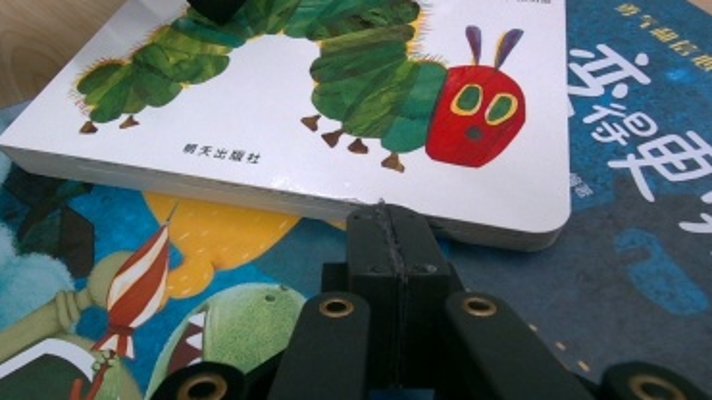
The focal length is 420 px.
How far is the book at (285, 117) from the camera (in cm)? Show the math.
Physical size: about 17.3 cm
Endpoints: (22, 117), (566, 117)
Size in the image = 566 - 22 = 544 px
Distance = focal length * physical size / size in the image = 420 * 17.3 / 544 = 13.4 cm
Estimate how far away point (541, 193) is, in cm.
10.7
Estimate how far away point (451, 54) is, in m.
0.14
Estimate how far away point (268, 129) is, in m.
0.13
